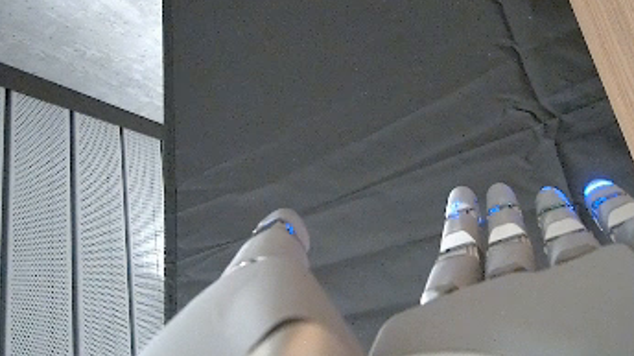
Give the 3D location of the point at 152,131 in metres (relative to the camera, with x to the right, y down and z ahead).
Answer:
(-0.810, -0.221, 2.304)

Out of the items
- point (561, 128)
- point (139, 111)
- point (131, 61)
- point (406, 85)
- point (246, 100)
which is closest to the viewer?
point (561, 128)

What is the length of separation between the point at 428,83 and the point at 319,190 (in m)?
0.263

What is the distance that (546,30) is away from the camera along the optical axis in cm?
55.1

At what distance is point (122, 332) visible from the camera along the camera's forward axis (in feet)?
5.600

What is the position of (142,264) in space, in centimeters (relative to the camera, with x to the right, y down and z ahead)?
(-69.9, 33.0, 190.0)

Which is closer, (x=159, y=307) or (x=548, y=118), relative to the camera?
(x=548, y=118)

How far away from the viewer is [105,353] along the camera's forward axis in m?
1.632

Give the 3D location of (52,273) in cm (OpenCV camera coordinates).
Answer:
(-86.8, 29.7, 160.6)

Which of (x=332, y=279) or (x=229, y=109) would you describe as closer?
(x=332, y=279)

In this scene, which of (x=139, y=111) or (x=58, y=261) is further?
(x=139, y=111)

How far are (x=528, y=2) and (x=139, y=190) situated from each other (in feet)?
6.158

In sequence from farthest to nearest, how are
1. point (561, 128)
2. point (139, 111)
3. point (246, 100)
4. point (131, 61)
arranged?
1. point (139, 111)
2. point (131, 61)
3. point (246, 100)
4. point (561, 128)

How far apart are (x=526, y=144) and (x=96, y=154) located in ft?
6.146

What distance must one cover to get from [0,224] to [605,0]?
1755 millimetres

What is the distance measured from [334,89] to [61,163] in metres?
1.432

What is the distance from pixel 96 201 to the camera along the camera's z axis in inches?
73.56

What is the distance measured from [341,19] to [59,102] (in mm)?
1530

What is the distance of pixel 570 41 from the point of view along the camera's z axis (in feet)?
1.731

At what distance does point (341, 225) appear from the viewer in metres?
0.723

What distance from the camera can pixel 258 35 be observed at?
3.134ft

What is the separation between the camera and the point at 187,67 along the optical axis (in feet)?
3.541

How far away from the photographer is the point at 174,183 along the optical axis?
3.207ft
